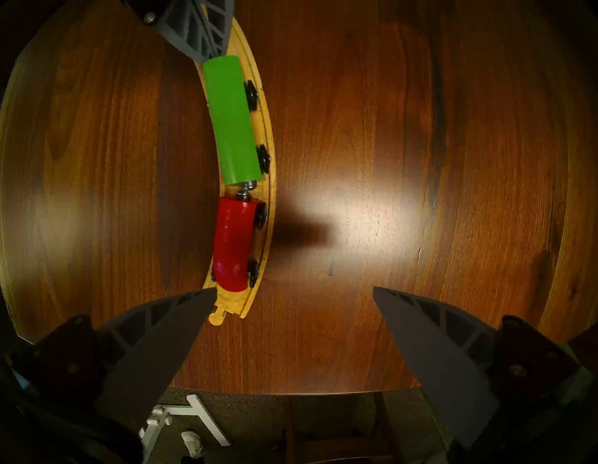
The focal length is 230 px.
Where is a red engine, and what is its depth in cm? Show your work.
Position in the image: (232, 243)
Edge pixels: (214, 240), (251, 245)
Span in pixels = √((251 − 214)² + (245 − 240)²) = 37 px
True span ≈ 2.2 cm
Distance from the camera = focal length × true span / span in pixels = 230 × 2.2 / 37 = 13.7 cm
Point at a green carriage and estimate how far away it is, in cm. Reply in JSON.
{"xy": [231, 119], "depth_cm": 11.9}
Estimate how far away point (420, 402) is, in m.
1.189
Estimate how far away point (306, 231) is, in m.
0.178
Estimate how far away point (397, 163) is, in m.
0.171
